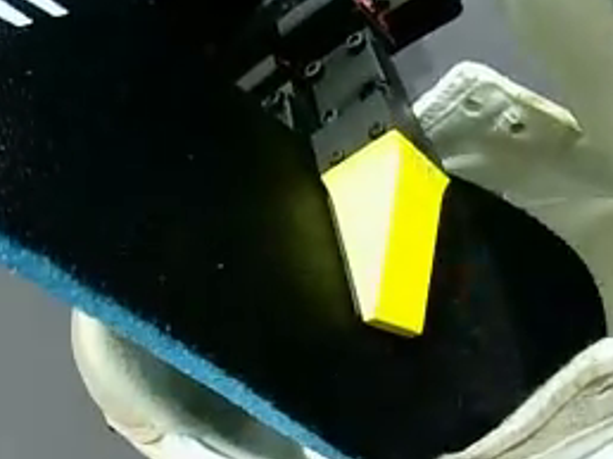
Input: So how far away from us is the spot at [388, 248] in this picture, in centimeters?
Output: 9.7 cm
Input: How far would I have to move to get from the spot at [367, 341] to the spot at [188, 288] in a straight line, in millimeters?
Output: 39 mm
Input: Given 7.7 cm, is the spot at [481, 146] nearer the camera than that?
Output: No
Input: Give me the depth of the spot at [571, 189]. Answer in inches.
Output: 5.3 in
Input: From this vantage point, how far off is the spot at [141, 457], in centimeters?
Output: 20.3 cm
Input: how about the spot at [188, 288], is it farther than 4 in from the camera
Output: No
